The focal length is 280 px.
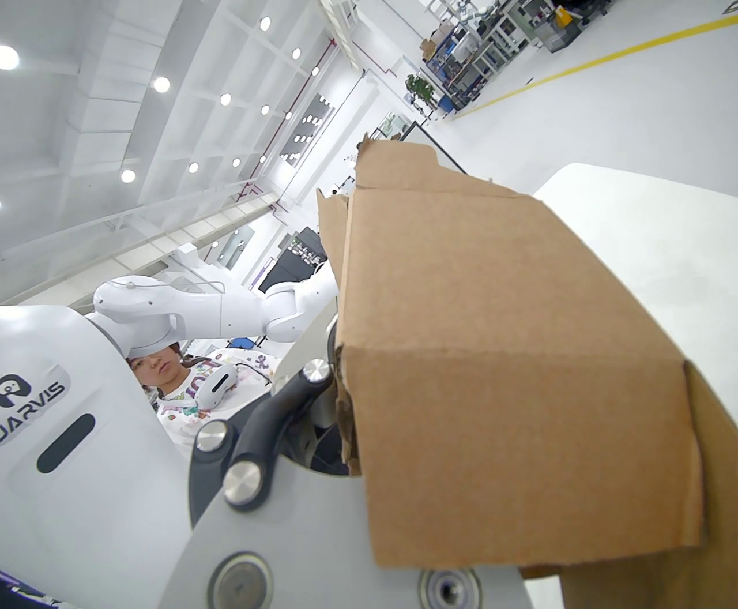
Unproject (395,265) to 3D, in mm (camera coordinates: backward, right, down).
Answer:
(-77, 10, -6)

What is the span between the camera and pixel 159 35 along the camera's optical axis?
2948 mm

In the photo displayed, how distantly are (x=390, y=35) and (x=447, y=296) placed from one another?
5.189 m

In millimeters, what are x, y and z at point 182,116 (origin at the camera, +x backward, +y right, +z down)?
(-4101, -2763, -2647)

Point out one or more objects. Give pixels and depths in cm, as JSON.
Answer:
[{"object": "person", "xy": [190, 380], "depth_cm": 88.3}, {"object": "carton", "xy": [507, 376], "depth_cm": 5.7}]

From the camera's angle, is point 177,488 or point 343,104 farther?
point 343,104

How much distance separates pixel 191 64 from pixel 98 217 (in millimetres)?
2748

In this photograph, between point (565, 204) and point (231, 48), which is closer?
point (565, 204)

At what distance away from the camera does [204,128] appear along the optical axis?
14.961ft

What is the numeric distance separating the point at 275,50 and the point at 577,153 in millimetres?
5076

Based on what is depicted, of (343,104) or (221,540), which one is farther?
(343,104)

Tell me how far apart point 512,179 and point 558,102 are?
68.3cm

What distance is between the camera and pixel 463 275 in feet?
0.247

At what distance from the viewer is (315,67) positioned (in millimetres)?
5395

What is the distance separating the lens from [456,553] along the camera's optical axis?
50mm

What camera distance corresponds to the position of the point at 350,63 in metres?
5.090

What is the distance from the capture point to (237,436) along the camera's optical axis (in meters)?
0.070

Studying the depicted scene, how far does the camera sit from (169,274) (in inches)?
194.60
